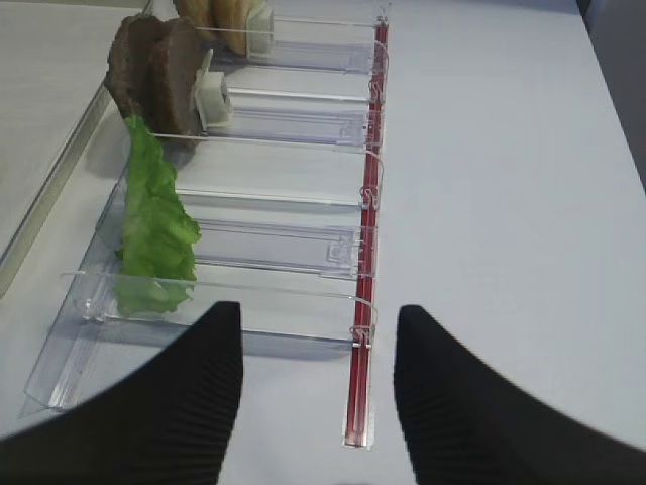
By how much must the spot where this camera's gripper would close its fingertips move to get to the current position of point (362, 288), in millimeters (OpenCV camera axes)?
(25, 15, 199)

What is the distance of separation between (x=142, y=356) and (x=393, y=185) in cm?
20.9

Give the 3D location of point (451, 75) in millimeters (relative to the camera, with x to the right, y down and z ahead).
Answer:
(115, -138, 450)

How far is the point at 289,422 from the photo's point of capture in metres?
0.273

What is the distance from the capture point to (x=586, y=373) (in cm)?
29.0

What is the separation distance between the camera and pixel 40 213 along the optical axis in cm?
35.5

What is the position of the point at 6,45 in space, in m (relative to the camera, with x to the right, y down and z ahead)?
(-0.301, -0.171, 0.468)

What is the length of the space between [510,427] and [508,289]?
0.890ft

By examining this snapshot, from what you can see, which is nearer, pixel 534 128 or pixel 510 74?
pixel 534 128

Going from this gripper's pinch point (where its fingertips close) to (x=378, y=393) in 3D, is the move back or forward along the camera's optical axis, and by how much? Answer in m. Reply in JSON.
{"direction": "forward", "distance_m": 0.160}

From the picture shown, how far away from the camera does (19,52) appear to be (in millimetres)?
462

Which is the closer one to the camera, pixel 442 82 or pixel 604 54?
pixel 442 82

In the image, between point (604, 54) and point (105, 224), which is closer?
point (105, 224)

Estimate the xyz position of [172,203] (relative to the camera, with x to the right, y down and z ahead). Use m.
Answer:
(-0.080, -0.012, 0.258)

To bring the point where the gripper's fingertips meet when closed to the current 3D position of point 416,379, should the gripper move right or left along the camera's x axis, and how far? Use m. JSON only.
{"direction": "right", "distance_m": 0.019}

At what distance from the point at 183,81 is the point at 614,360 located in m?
0.329

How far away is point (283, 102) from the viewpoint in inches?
16.89

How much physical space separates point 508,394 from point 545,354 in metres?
0.245

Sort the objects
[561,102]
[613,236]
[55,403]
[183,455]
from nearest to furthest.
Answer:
[183,455] → [55,403] → [613,236] → [561,102]

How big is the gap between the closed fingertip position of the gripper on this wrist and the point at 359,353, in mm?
181

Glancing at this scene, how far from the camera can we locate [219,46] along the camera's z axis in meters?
0.443

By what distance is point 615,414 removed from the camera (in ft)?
0.906

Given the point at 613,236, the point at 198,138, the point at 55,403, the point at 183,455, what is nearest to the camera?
the point at 183,455

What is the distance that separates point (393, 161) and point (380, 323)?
0.458 ft

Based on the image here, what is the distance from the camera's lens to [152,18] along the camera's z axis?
1.157 ft

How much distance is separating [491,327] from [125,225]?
22.8 centimetres

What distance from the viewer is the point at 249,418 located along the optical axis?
0.899ft
